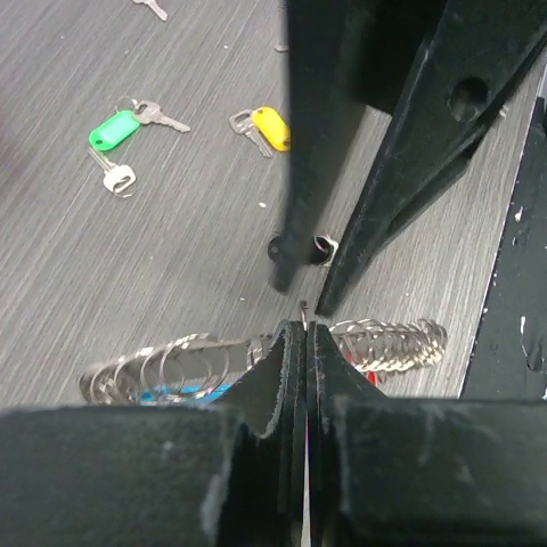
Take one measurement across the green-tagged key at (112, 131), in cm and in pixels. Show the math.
Physical span ≈ 4.3 cm
Edge pixels: (92, 147), (134, 116)
Span in the image = √((134 − 92)² + (147 − 116)²) = 52 px
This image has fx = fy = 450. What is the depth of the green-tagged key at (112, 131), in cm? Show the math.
Distance from the camera = focal length × physical span ÷ span in the image = 450 × 4.3 ÷ 52 = 37.2 cm
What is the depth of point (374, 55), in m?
0.114
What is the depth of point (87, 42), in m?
0.412
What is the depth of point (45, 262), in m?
0.336
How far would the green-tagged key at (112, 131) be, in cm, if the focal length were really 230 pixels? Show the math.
Distance from the camera = focal length × physical span ÷ span in the image = 230 × 4.3 ÷ 52 = 19.0 cm
